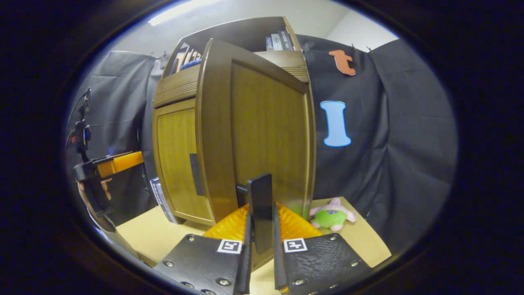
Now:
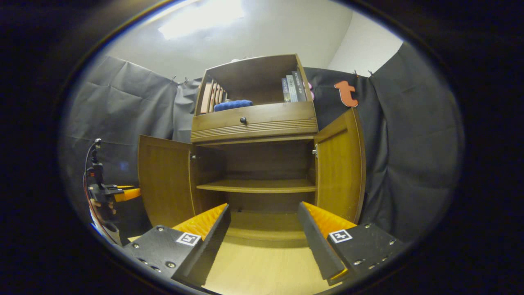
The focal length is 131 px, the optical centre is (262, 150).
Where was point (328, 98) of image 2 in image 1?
[321, 63]
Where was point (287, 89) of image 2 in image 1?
[271, 45]
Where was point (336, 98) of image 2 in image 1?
[331, 64]
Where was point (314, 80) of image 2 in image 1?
[305, 45]
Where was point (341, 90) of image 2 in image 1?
[336, 58]
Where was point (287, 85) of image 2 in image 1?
[271, 42]
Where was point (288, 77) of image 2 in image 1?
[273, 35]
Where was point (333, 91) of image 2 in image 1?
[327, 57]
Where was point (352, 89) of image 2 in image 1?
[349, 58]
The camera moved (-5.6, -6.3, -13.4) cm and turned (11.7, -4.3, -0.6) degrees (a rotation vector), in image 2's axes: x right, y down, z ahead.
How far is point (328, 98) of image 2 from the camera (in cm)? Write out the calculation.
Same point in image 1: (321, 63)
Lens distortion: too large to triangulate
Depth by eye ≈ 86.7 cm
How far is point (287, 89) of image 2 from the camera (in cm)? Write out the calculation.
Same point in image 1: (271, 45)
Lens distortion: too large to triangulate
Depth by eye ≈ 63.6 cm
